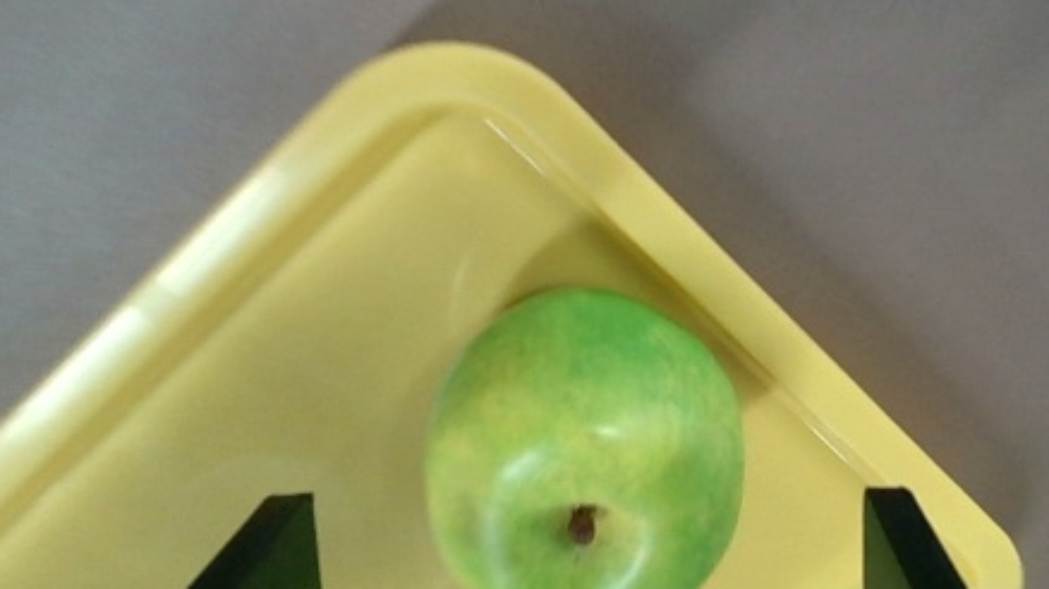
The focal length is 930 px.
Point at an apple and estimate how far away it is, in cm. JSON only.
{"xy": [585, 432], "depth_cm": 20.5}
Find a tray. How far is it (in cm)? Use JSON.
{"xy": [276, 360], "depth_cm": 26.4}
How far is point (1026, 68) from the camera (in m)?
0.263
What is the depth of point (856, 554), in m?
0.311
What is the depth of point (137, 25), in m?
0.233
